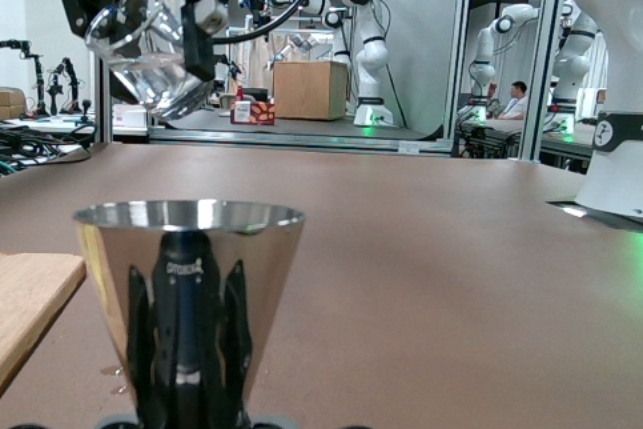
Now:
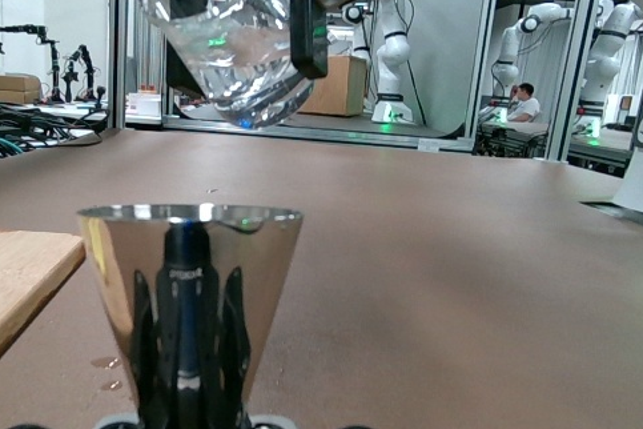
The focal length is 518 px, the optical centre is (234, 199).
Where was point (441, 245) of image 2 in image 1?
[414, 250]
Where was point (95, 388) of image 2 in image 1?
[105, 393]
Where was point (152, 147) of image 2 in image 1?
[140, 161]
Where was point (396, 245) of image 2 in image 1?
[372, 251]
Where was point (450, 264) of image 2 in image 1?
[422, 267]
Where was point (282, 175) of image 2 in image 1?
[267, 185]
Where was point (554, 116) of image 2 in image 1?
[526, 117]
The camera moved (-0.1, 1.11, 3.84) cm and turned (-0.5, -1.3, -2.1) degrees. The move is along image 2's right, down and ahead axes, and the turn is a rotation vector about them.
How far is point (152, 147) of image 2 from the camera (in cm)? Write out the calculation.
Match in image 1: (140, 161)
Lens distortion: small
With the camera's turn undone = (140, 161) rotated by (0.5, 1.3, 2.1) degrees = (154, 153)
Parallax in y = 153 − 147 = 6 px, too small to triangulate
Depth ≈ 110.3 cm
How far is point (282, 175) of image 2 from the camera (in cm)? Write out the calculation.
Match in image 1: (267, 185)
Lens distortion: small
With the camera's turn undone = (267, 185) rotated by (0.5, 1.3, 2.1) degrees = (279, 182)
Parallax in y = 182 − 175 = 7 px, too small to triangulate
Depth ≈ 85.9 cm
